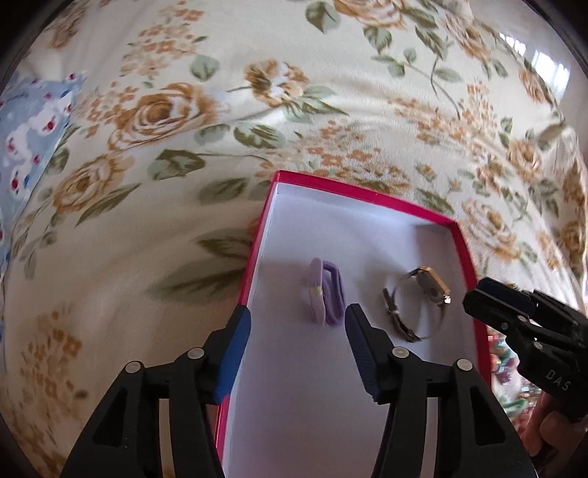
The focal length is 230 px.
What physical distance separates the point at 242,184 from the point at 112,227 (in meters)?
0.152

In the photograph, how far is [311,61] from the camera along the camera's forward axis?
260 millimetres

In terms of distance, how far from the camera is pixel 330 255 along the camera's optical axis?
18.7cm

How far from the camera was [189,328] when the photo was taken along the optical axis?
137 millimetres

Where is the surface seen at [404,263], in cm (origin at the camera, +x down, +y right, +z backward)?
(1.1, 10.0, -19.7)

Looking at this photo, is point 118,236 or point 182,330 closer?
point 182,330

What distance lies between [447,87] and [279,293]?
1.606ft

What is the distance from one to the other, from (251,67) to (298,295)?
1.074 ft

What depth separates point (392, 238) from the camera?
210mm

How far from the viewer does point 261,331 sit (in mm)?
145

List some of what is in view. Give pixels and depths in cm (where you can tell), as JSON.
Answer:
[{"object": "floral bedspread", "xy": [257, 110], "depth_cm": 28.2}, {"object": "pink-rimmed box", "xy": [371, 198], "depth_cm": 20.8}, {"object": "purple hair ties", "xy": [325, 292]}]

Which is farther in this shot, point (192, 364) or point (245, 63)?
point (245, 63)

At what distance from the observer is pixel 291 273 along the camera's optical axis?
171mm

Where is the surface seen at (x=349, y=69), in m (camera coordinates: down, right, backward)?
(-0.298, 0.084, -0.275)

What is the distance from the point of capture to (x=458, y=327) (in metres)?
0.168

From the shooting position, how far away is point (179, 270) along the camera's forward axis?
158 millimetres

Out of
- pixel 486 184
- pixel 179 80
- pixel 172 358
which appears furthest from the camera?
pixel 486 184

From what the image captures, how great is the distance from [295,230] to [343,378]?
12.5 cm
